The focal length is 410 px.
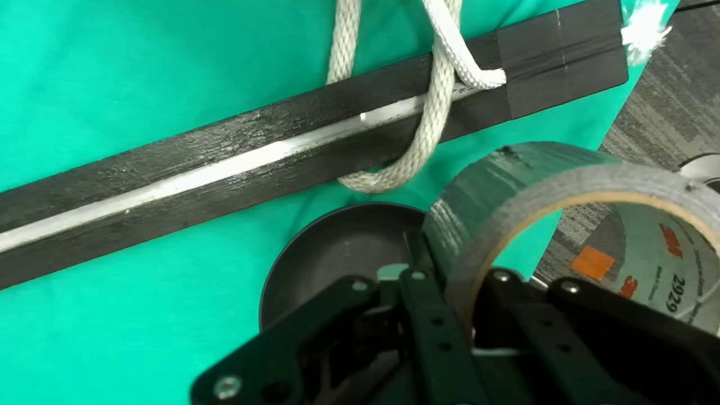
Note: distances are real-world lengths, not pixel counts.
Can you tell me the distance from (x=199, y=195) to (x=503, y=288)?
0.819 ft

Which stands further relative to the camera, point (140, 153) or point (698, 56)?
point (698, 56)

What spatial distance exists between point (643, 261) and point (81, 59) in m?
0.359

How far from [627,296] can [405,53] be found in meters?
0.223

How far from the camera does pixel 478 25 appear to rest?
313 millimetres

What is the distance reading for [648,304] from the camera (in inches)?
6.35

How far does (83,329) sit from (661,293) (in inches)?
15.64

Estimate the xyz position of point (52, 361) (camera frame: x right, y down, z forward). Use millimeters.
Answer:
(-260, 132, 347)

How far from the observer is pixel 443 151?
346 mm

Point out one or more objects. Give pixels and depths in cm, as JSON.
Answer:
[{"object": "gray tape", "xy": [478, 208], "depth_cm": 12.7}]

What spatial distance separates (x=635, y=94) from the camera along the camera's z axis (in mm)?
1371

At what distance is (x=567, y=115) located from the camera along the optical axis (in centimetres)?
34.9

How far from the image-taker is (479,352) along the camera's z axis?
9.8 cm

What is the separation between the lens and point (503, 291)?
0.388 feet

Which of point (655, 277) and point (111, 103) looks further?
point (111, 103)

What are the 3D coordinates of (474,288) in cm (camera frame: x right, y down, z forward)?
(3.4, 2.5, 12.4)

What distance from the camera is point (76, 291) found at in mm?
332
